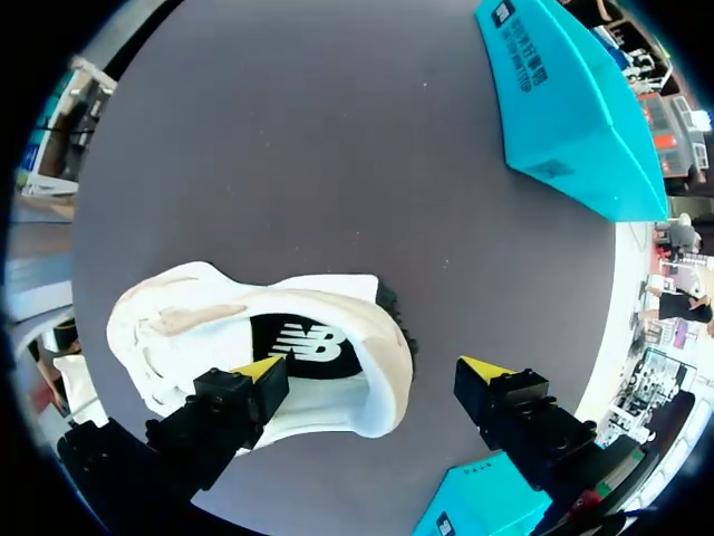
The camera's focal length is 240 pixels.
Q1. Tell me whether the surface at [288, 424] is closer to the camera than the heel collar located at [391, 375].
1. No
2. Yes
A1. 1

Q2. What depth does the camera see the surface at [339, 346] at?
1. 3.4 in
2. 11.1 in
3. 6.2 in
4. 19.9 in
A2. 3

Q3. From the heel collar located at [391, 375], how far is the surface at [288, 424]?
1. 0.6 in
2. 1.8 in
3. 3.1 in
4. 1.0 in
A3. 3

Q4. Distance between the surface at [475, 192] and the surface at [339, 303] please
1. 1.3 in
2. 6.9 in
3. 2.3 in
4. 4.0 in
A4. 2

